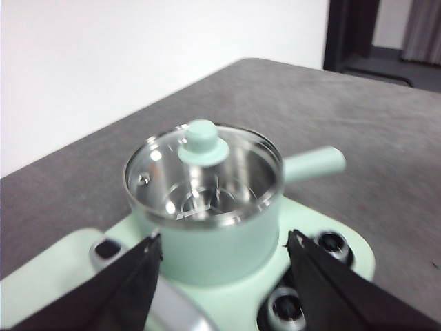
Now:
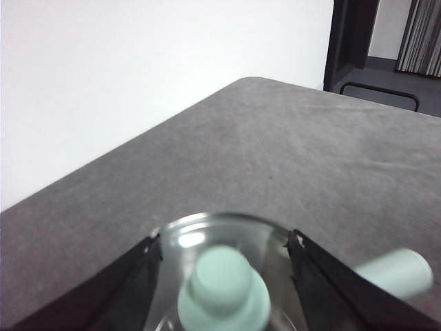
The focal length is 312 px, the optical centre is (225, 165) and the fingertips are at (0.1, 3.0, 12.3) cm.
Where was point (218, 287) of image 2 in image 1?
[198, 135]
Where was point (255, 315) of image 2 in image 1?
[219, 153]
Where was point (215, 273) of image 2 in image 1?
[198, 129]
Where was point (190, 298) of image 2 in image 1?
[185, 149]
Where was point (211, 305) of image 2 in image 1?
[194, 141]
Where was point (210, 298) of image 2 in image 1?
[194, 136]
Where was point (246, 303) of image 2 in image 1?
[214, 148]
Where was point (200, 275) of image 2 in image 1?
[190, 129]
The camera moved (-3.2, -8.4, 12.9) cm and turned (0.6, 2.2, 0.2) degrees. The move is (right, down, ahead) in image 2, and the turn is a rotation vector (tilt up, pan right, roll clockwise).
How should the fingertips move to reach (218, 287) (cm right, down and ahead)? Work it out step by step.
In image 1: (198, 135)
Lens distortion: small
Without the rotation = (198, 135) rotated by (-0.6, -2.2, -0.2) degrees = (186, 138)
Shift in y = 138 − 287 = -149 px
Pixels from centre = 138 − 165 = -27 px
Depth = (focal length × move down − pixels from centre × move ahead) / shift = (312 × (-8.4) − (-27) × 12.9) / (-149) = (-2620.8 − (-348.3)) / (-149) = -2272.5 / (-149) = 15.3 cm
Right of the camera = (x − centre x) × depth / focal length = (218 − 225) × 15.3 / 312 = -0.3 cm
Down from the camera = (y − centre y) × depth / focal length = (287 − 165) × 15.3 / 312 = 6.0 cm
Offset = (right, down, depth) − fingertips = (-0.3, 6.0, 15.3) − (0.1, 3.0, 12.3) = (-0.4, 3.0, 3.0) cm
Between the fingers? no
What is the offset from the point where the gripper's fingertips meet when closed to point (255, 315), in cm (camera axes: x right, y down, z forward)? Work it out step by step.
In image 1: (219, 153)
Lens distortion: small
Without the rotation = (219, 153) rotated by (-0.6, -2.2, -0.2) degrees = (207, 156)
Shift in y = 156 − 315 = -159 px
Pixels from centre = 156 − 165 = -9 px
Depth = (focal length × move down − pixels from centre × move ahead) / shift = (312 × (-8.4) − (-9) × 12.9) / (-159) = (-2620.8 − (-116.1)) / (-159) = -2504.7 / (-159) = 15.8 cm
Right of the camera = (x − centre x) × depth / focal length = (255 − 225) × 15.8 / 312 = 1.5 cm
Down from the camera = (y − centre y) × depth / focal length = (315 − 165) × 15.8 / 312 = 7.6 cm
Offset = (right, down, depth) − fingertips = (1.5, 7.6, 15.8) − (0.1, 3.0, 12.3) = (1.4, 4.6, 3.5) cm
Between the fingers? no
